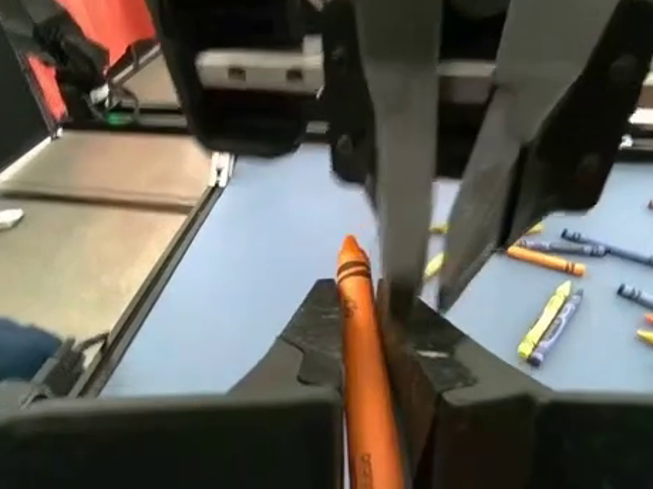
If a spotlight crossed the photo starting at the left edge, would it light the yellow crayon seen at [562, 292] after or before lighting the centre?

After.

Which way should the gripper drift, right or left, to bump into the yellow crayon seen at [562, 292]?

Right.

